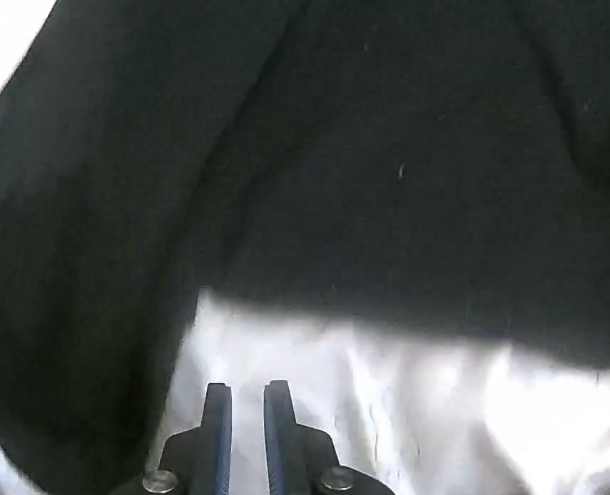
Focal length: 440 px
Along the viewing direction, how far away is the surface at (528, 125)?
Around 245 mm.

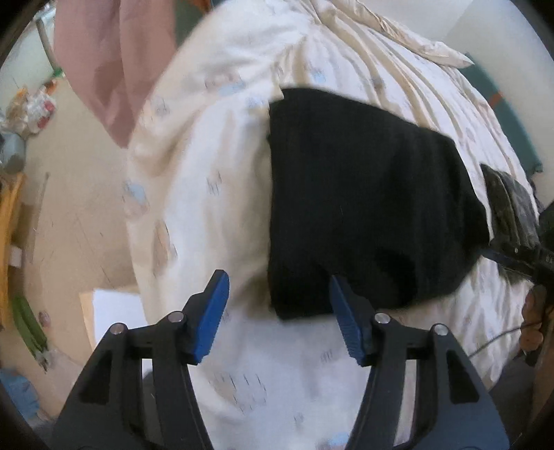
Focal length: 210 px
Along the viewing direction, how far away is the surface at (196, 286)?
Around 171 mm.

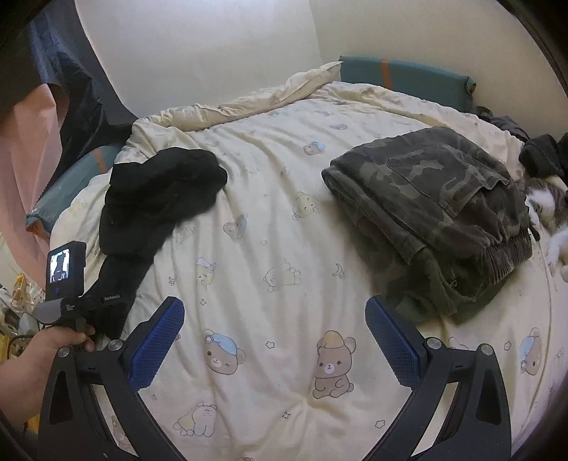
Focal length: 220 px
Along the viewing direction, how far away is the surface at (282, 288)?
Around 261 mm.

